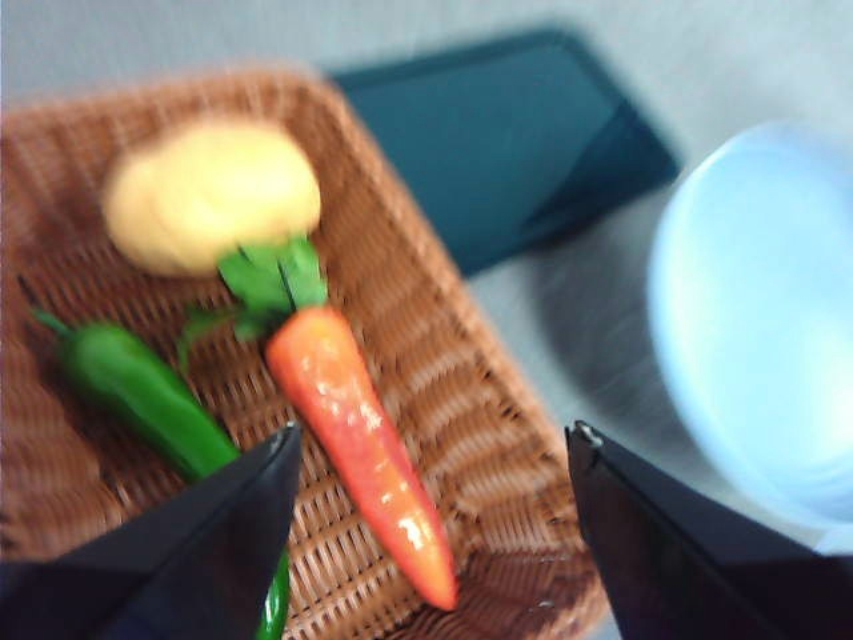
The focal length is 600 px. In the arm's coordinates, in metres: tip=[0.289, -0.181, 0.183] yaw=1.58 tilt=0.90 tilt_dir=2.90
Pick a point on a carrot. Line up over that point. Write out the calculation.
Carrot: at (355, 434)
Going straight down, the gripper lands at: (330, 550)
Offset right in the image ≈ 0.002 m
Offset up in the image ≈ 0.042 m
Image right, in the arm's axes = (cos(yaw), sin(yaw)) = (cos(1.58), sin(1.58)) = (-0.009, 1.000)
Image up, in the arm's axes = (-sin(yaw), cos(yaw)) = (-1.000, -0.009)
Move = offset right × image right + offset up × image up = 0.002 × (-0.009, 1.000) + 0.042 × (-1.000, -0.009) = (-0.042, 0.002) m
Goal = tip + move = (0.289, -0.181) + (-0.042, 0.002) = (0.247, -0.179) m
Distance to move = √((-0.042)² + 0.002²) = 0.042 m
Lined up before the move (within 0.02 m)? 0.042 ≥ 0.02, so no
